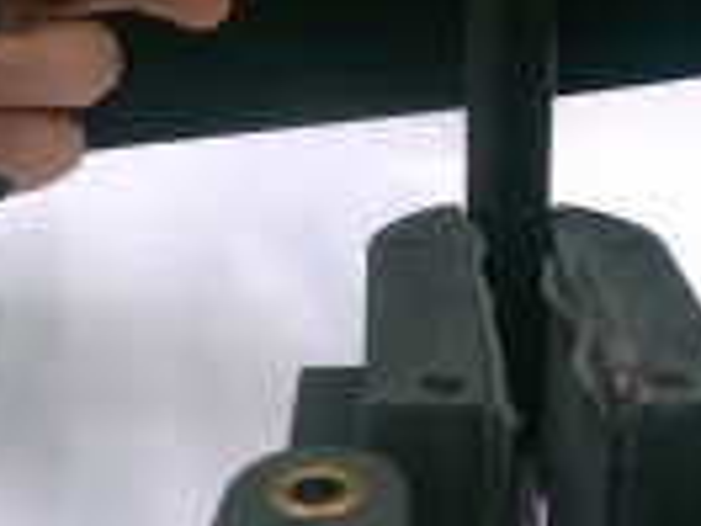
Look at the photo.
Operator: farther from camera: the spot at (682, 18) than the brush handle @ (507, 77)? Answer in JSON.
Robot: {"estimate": true}
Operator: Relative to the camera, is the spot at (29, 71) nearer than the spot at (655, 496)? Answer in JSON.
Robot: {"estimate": false}
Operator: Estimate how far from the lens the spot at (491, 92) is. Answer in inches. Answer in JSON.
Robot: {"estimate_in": 3.3}
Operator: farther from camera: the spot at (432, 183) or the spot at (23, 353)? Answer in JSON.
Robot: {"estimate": "spot at (432, 183)"}
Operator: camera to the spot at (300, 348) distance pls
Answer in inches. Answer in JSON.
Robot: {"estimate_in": 12.8}
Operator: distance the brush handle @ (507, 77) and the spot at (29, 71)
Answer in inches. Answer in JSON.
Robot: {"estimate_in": 7.6}
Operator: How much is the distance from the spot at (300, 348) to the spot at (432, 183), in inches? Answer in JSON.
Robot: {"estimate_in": 5.2}
